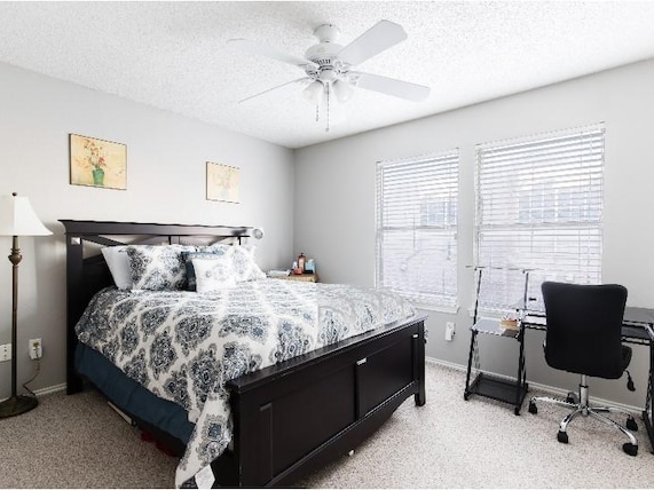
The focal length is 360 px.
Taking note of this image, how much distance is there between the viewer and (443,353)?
3615mm

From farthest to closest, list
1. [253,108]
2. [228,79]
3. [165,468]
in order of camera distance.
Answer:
1. [253,108]
2. [228,79]
3. [165,468]

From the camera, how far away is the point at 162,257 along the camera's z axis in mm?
2926

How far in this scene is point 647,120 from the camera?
2.55m

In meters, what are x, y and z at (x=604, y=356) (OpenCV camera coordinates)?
(1.68, 0.67, 2.20)

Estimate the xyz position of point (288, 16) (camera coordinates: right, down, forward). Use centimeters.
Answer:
(-22, -130, 208)

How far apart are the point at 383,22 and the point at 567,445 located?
256 cm

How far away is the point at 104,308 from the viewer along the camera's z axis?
2603 mm

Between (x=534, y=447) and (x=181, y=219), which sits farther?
(x=181, y=219)

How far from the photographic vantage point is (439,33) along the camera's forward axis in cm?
224

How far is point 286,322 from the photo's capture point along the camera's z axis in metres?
1.82

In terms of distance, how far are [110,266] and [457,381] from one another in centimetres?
305

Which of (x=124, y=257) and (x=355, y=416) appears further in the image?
(x=124, y=257)

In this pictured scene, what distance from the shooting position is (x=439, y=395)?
291 centimetres

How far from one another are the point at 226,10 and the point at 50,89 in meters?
1.80

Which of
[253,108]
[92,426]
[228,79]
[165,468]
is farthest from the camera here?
[253,108]

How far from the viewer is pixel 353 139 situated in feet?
14.1

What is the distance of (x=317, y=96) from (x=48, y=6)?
1.54 meters

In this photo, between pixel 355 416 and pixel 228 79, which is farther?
pixel 228 79

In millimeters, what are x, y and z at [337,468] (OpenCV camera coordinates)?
(56, 1209, 1965)

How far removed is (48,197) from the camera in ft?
9.35

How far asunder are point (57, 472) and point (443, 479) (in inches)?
79.4

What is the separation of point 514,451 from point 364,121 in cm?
312
